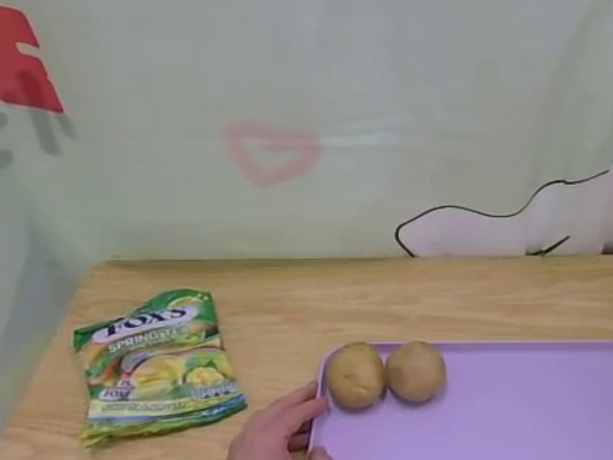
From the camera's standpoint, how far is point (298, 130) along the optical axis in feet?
1.92

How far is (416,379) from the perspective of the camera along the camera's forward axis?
0.58 meters

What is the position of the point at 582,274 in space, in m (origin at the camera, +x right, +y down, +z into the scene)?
(0.291, 0.052, 0.678)

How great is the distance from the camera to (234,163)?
2.034 feet

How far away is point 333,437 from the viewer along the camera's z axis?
1.888ft

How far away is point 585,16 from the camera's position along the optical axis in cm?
46.3

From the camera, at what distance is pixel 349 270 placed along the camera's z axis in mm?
753

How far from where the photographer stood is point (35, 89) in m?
0.62

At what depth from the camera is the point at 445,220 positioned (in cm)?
68.4

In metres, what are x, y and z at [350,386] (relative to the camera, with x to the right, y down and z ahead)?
(0.039, 0.149, 0.584)

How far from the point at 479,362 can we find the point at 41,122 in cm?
44.9

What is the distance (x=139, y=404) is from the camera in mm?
614

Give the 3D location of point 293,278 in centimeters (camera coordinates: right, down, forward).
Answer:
(-1.1, 5.8, 75.7)

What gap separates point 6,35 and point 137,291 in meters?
0.32
